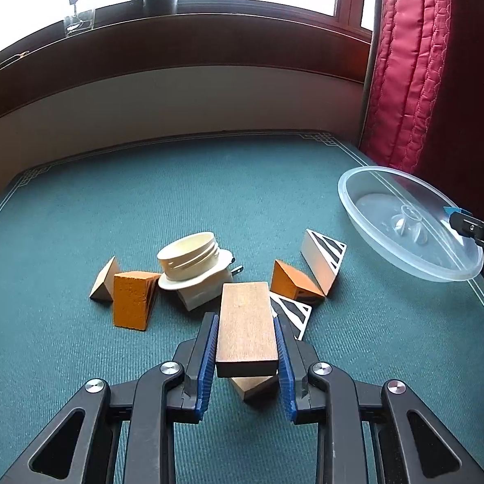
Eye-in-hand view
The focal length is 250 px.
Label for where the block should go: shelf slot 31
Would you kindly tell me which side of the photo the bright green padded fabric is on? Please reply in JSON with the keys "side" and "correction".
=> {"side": "right", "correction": "The padded fabric is red, not bright green."}
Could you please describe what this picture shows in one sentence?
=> A black two-fingered gripper holds a wooden block above a teal surface scattered with other blocks, a cream threaded piece and a clear round plastic lid or dish.
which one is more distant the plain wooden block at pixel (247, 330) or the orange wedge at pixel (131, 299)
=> orange wedge
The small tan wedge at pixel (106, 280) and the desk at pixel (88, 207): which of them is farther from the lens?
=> desk
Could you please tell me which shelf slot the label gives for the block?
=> The label says the block should go in shelf slot 31.
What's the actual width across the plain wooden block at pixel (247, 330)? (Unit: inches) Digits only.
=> 1.0
